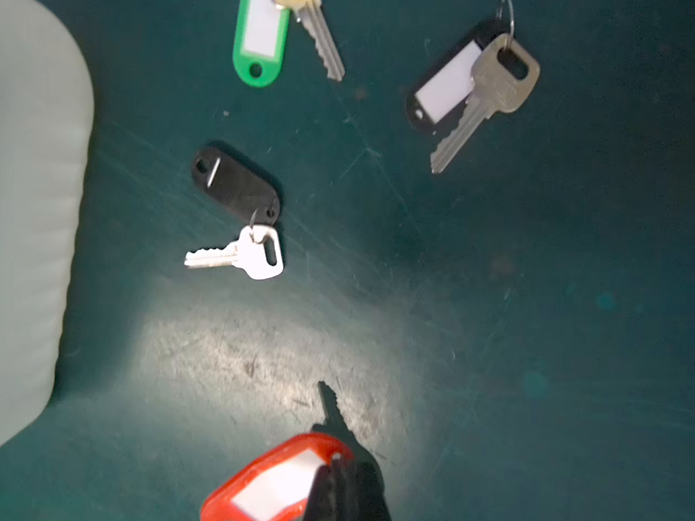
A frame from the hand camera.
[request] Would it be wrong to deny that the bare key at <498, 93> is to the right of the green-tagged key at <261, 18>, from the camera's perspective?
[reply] Yes
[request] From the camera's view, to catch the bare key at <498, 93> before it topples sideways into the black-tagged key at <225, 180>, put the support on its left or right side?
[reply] Left
